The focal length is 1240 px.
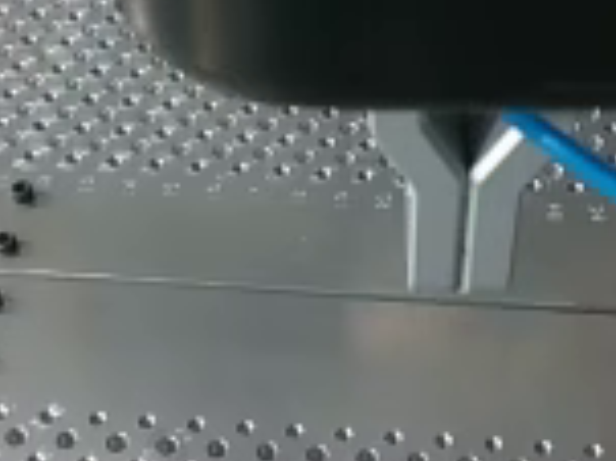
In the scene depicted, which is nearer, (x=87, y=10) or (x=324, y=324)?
(x=324, y=324)

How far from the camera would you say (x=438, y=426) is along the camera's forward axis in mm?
501

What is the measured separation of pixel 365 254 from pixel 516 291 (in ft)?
0.228

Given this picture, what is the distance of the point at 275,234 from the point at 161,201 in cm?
5.7

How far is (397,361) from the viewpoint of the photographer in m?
0.522

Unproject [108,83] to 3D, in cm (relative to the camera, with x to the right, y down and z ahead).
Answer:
(-10.0, -7.4, 62.8)

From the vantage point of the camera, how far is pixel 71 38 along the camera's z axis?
650mm

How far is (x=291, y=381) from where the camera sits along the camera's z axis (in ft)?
1.693

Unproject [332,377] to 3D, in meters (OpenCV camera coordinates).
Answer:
(0.010, 0.061, 0.516)

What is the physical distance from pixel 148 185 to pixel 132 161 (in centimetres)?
1.8

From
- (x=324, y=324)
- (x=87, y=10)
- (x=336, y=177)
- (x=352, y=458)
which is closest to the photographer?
(x=352, y=458)

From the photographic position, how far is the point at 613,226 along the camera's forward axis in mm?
565

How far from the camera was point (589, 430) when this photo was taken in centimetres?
49.8

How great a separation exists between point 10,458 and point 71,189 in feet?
0.459

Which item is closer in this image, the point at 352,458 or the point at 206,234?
the point at 352,458

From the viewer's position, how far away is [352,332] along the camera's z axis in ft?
1.742

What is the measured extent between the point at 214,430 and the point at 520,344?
0.134 meters

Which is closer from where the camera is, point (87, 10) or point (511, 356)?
point (511, 356)

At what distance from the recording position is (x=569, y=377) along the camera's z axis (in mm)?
514

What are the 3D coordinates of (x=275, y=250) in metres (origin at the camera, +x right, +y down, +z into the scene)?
(-0.015, 0.009, 0.559)

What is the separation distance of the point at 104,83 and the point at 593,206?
0.821ft

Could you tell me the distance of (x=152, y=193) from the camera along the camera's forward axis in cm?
58.2

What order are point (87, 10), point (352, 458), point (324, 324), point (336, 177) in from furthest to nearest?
1. point (87, 10)
2. point (336, 177)
3. point (324, 324)
4. point (352, 458)
